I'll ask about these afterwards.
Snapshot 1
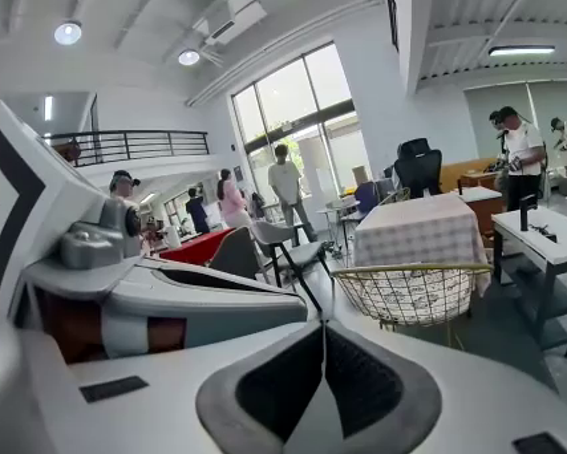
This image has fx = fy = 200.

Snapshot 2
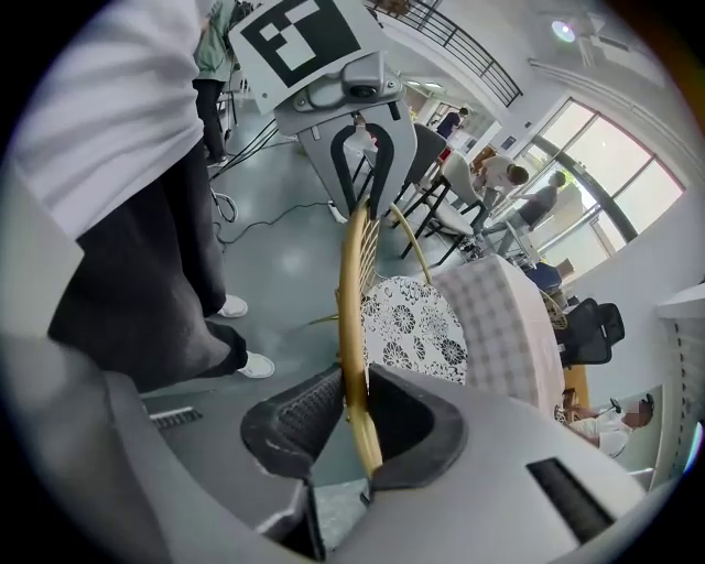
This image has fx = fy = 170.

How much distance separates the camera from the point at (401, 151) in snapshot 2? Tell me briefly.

The point at (401, 151) in snapshot 2 sits about 0.4 ft away.

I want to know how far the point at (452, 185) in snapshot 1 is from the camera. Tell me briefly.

Depth: 10.2 ft.

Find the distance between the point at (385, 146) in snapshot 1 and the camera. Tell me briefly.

12.5 ft or so.

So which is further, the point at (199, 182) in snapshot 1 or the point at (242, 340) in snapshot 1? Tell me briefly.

The point at (199, 182) in snapshot 1 is more distant.

